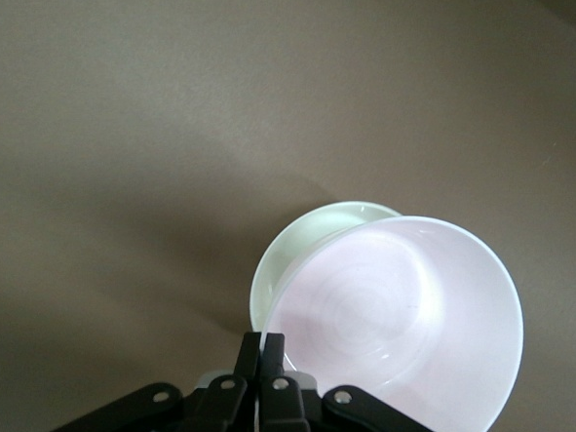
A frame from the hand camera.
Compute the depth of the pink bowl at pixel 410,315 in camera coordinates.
The depth of the pink bowl at pixel 410,315 is 0.199 m.
